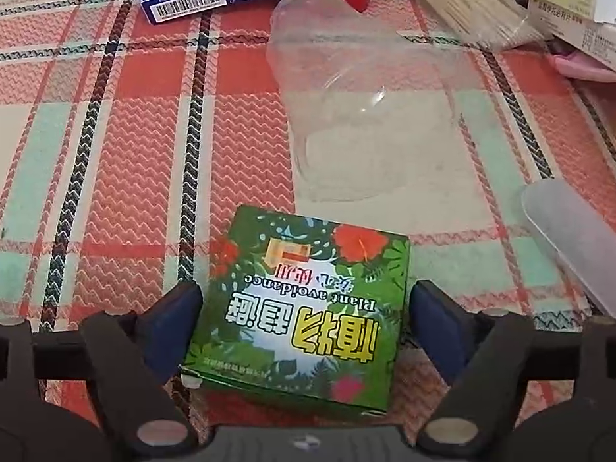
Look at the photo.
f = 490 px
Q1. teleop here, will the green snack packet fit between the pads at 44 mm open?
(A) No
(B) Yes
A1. (A)

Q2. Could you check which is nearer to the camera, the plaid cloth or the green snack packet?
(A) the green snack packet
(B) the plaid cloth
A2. (A)

